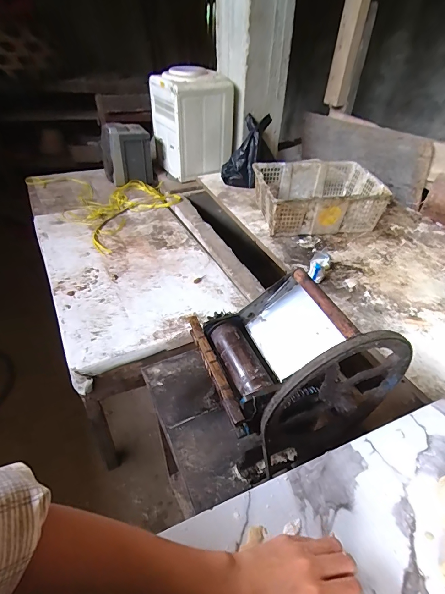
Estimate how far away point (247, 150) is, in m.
1.52
